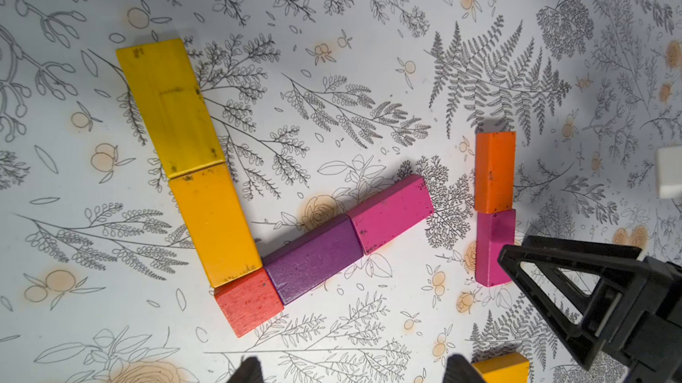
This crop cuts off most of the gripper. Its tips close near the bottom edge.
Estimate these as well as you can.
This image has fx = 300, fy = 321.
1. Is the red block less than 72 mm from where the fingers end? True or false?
False.
